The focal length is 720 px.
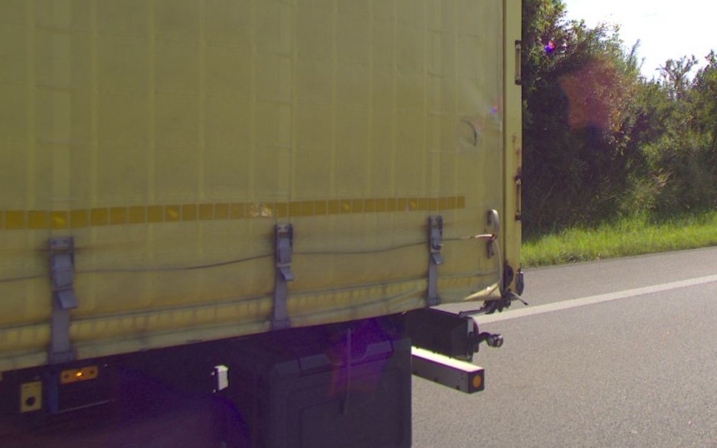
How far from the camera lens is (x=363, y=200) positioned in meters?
2.58

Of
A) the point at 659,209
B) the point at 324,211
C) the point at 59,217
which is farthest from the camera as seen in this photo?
the point at 659,209

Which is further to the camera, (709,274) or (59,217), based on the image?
(709,274)

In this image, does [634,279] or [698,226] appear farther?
[698,226]

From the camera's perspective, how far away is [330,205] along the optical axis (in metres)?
2.51

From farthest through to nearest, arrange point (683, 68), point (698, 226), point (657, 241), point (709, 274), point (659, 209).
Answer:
point (683, 68) > point (659, 209) > point (698, 226) > point (657, 241) > point (709, 274)

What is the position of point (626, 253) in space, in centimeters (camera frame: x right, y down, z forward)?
(508, 55, 1329)

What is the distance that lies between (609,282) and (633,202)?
1082 cm

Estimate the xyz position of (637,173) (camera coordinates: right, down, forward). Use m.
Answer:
(7.99, -1.39, 19.92)

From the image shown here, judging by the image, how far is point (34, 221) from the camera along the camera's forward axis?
2012 mm

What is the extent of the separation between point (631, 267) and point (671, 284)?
1735 mm

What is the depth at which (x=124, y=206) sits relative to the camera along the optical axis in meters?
2.15

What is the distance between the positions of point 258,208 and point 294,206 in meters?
0.13

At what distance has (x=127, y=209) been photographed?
2.16 metres

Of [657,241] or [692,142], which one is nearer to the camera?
[657,241]

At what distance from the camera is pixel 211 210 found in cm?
230

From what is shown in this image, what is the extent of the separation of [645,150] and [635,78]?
96.5 inches

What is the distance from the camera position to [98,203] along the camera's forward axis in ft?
6.98

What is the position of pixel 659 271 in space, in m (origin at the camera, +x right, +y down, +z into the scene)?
(4.55, 0.71, 10.57)

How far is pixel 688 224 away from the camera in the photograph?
62.4ft

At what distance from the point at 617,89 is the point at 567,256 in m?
6.31

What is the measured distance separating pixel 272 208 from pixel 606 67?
15477mm

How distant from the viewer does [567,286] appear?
9336 mm
